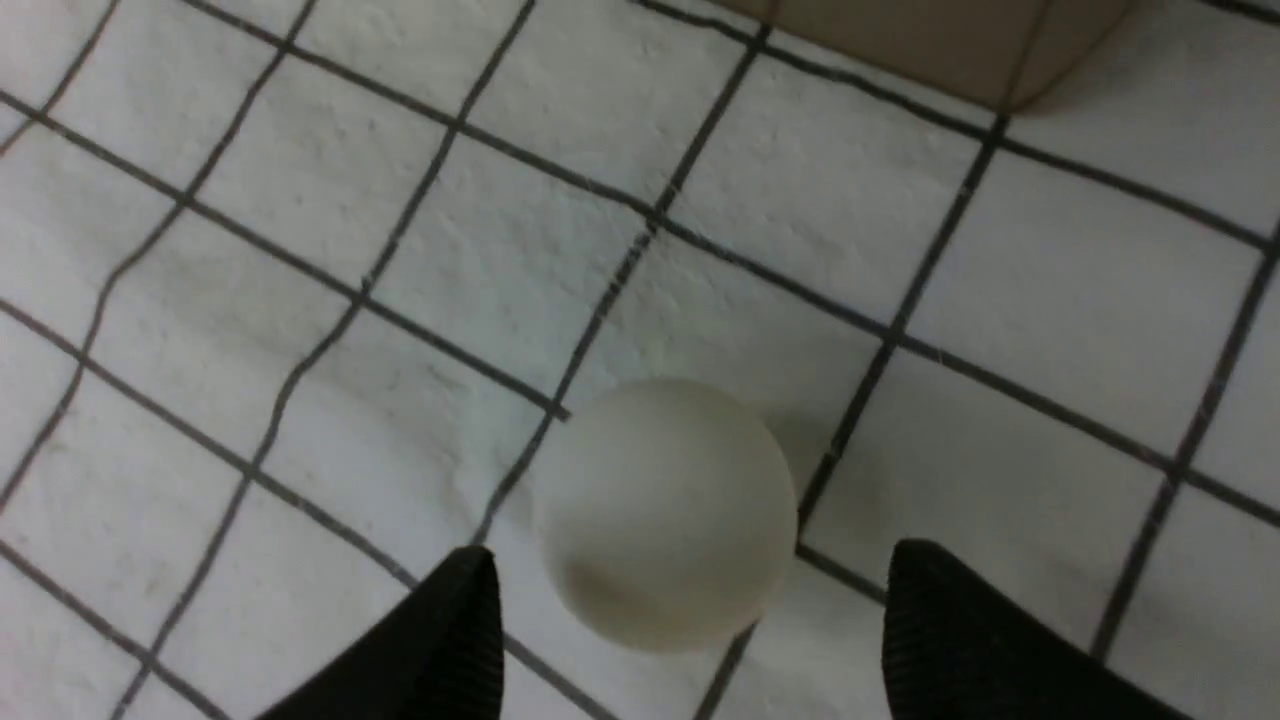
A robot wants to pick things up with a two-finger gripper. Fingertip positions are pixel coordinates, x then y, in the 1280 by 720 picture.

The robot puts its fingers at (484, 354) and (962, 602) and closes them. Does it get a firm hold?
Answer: Yes

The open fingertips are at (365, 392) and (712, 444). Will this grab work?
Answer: No

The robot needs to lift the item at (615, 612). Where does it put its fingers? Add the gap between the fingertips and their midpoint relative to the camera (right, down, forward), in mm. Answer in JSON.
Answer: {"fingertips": [[587, 690], [762, 350]], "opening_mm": 62, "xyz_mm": [3, 23, 148]}

